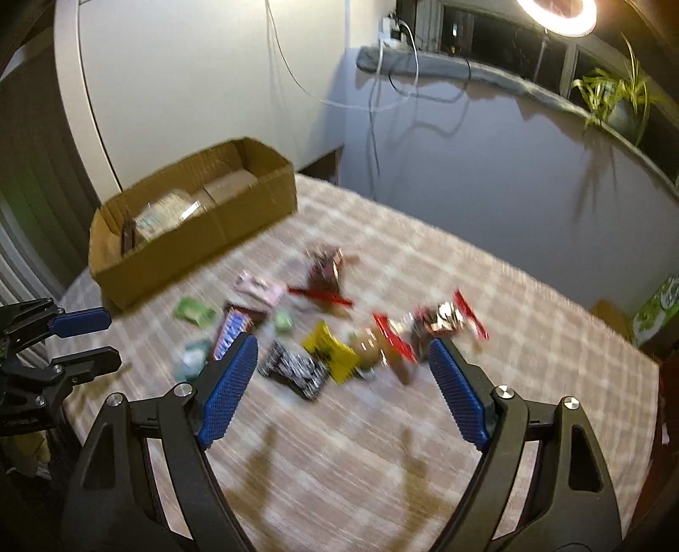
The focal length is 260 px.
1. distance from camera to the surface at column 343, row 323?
22.0 cm
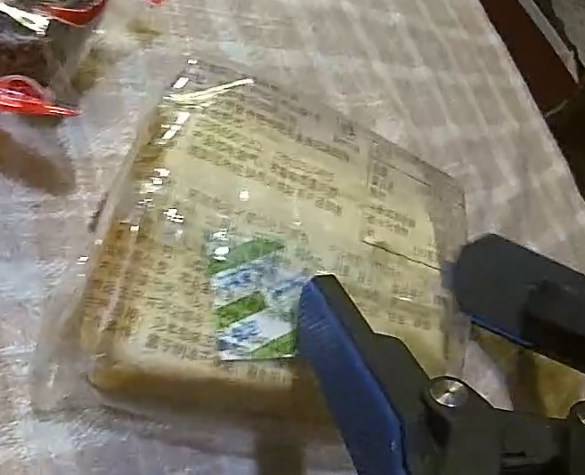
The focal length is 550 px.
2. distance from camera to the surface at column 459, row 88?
32.8 cm
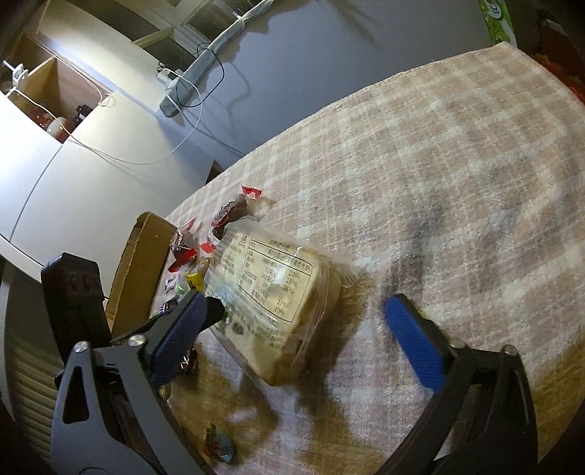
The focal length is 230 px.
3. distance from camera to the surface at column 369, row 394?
9.3 cm
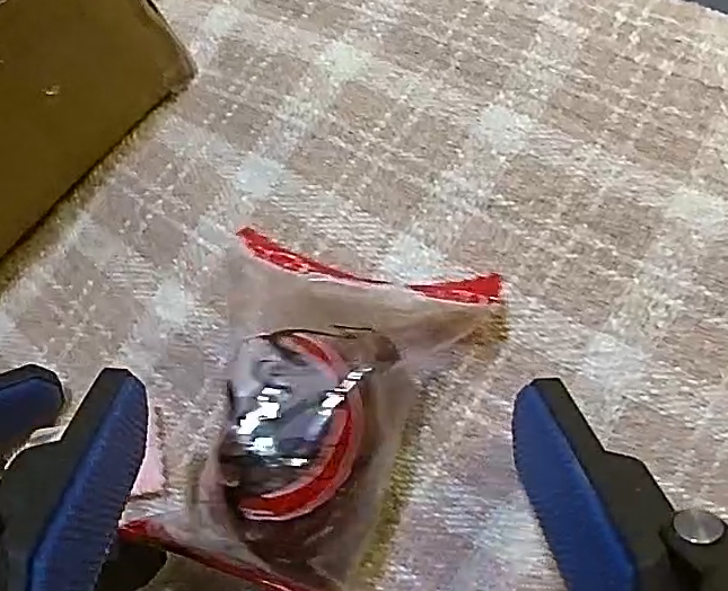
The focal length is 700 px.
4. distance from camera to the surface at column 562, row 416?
10.7 cm
